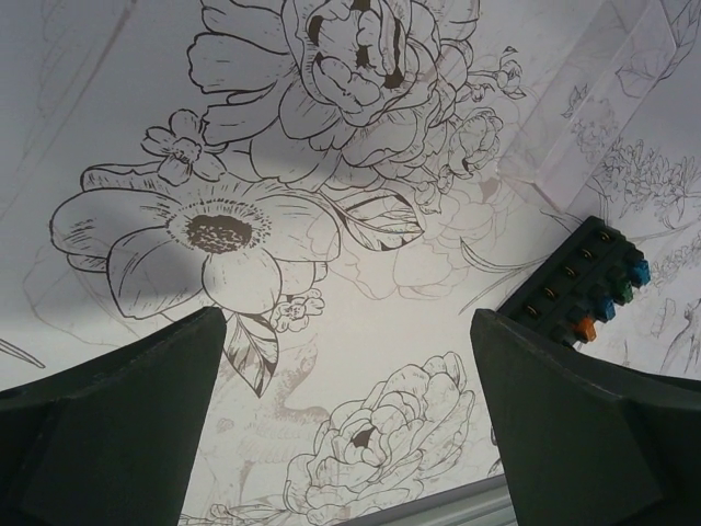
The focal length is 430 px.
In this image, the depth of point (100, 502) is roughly 0.078 metres.
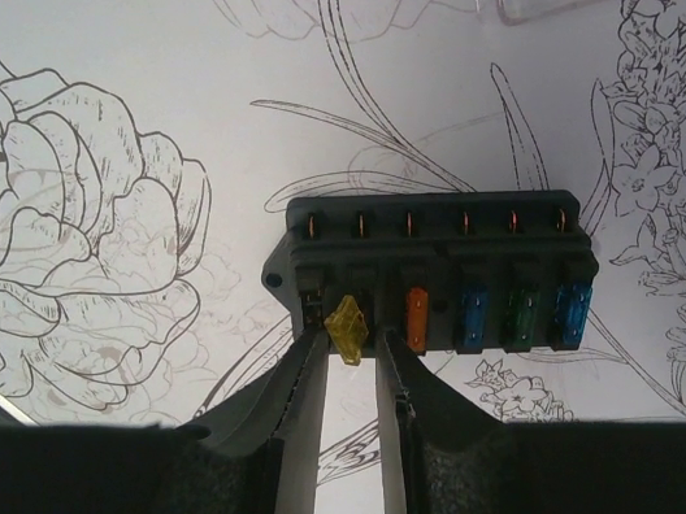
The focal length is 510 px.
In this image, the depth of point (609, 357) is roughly 0.196 metres.
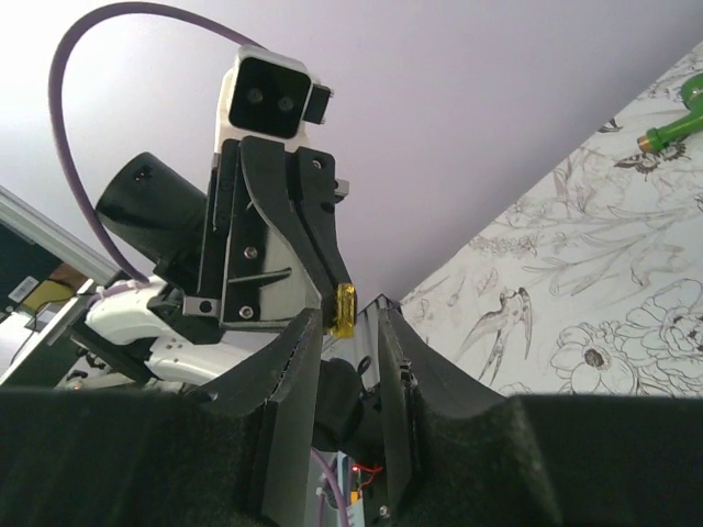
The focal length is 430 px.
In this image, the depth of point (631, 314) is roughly 0.405 metres.
